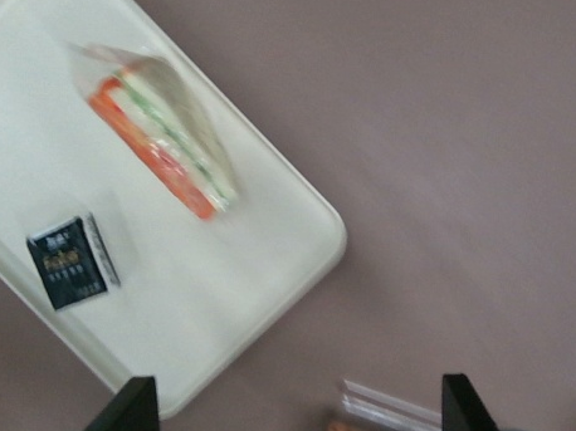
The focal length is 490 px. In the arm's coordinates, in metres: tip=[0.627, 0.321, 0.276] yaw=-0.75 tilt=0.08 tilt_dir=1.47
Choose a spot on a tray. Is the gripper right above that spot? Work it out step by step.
Tray: at (23, 158)
Going straight down, the gripper lands at: (341, 250)
Gap right in the image: about -0.290 m
Gap up in the image: about 0.090 m
Image right, in the arm's axes = (cos(yaw), sin(yaw)) = (cos(-0.75), sin(-0.75)) = (0.732, -0.682)
Image up, in the arm's axes = (-sin(yaw), cos(yaw)) = (0.682, 0.732)
Move = gap right * image right + gap up * image up = -0.290 * (0.732, -0.682) + 0.090 * (0.682, 0.732) = (-0.151, 0.264) m
New position = tip + move = (0.627, 0.321) + (-0.151, 0.264) = (0.476, 0.585) m
Length of the move = sqrt((-0.151)^2 + 0.264^2) = 0.304 m
Lined up (within 0.02 m)? 0.304 >= 0.02, so no
